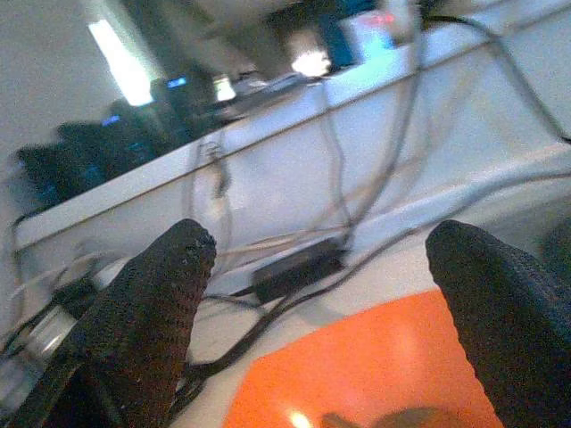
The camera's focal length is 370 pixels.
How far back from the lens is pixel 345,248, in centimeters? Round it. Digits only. 50
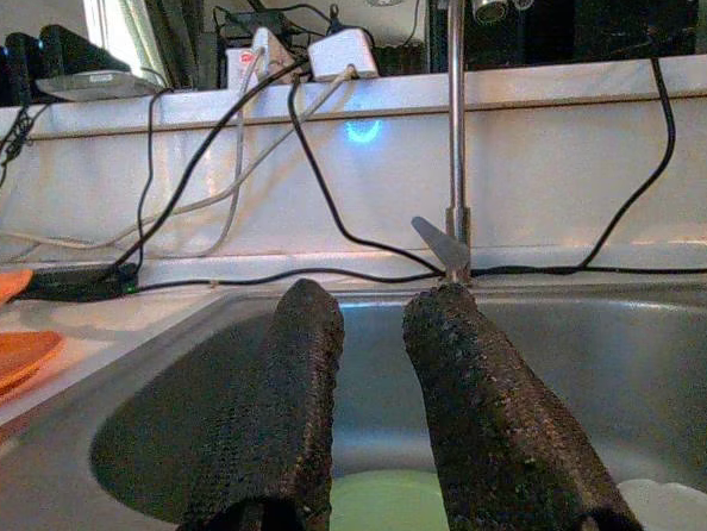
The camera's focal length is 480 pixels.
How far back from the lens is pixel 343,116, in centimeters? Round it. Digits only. 56
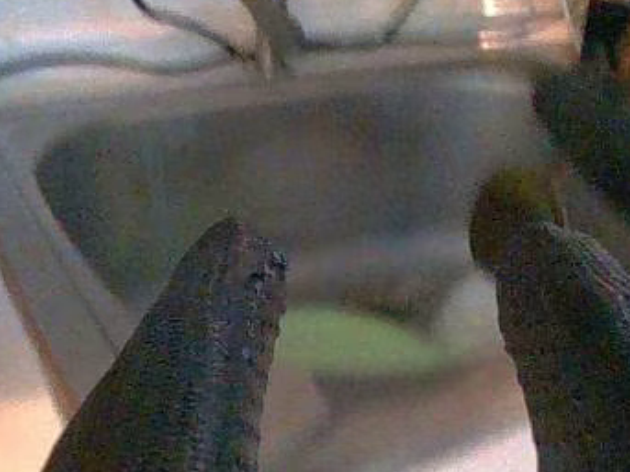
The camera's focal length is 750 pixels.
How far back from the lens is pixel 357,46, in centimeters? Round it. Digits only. 71
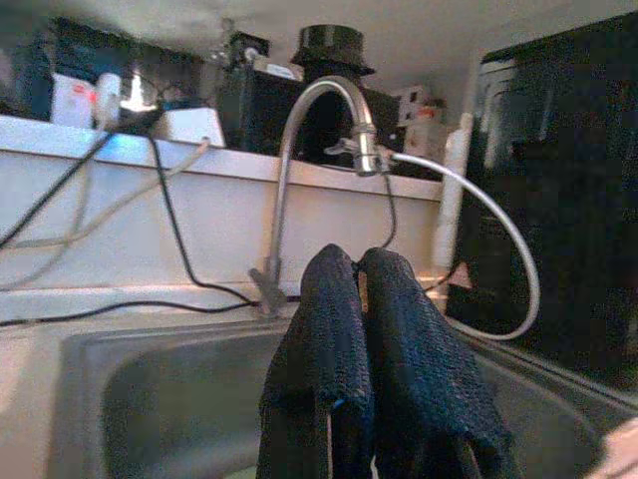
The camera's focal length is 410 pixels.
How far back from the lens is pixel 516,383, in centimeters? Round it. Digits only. 51
